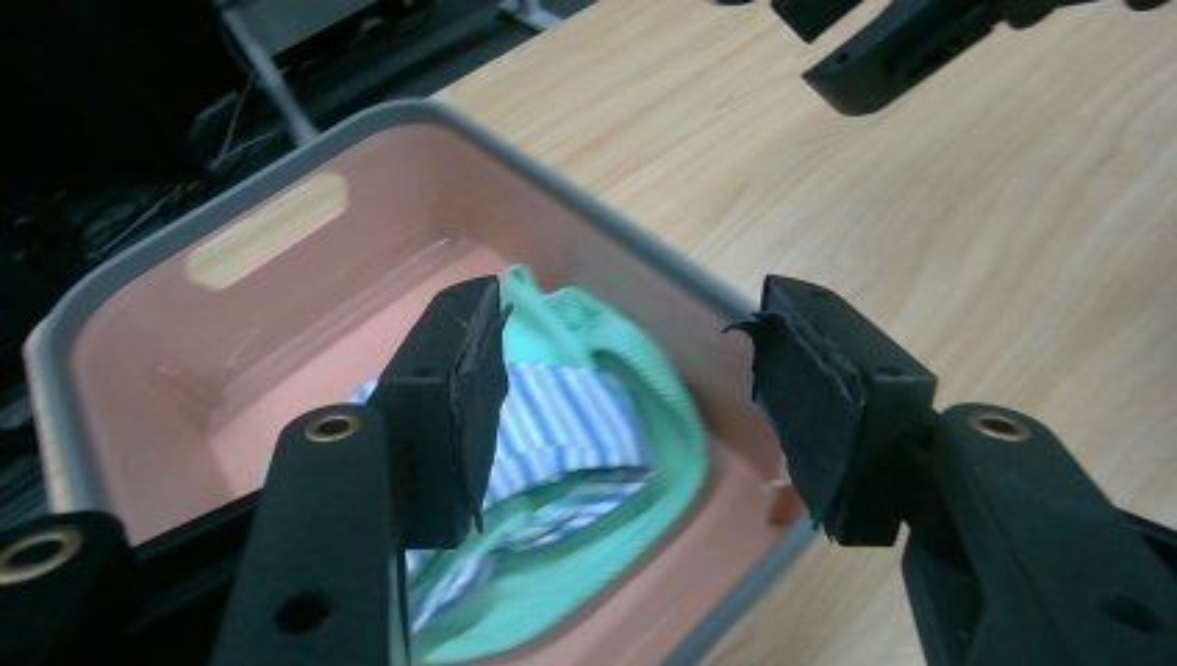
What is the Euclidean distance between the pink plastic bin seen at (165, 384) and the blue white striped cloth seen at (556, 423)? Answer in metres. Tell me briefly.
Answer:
About 0.190 metres, straight-line.
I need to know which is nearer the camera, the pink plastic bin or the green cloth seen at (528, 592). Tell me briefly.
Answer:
The green cloth is closest.
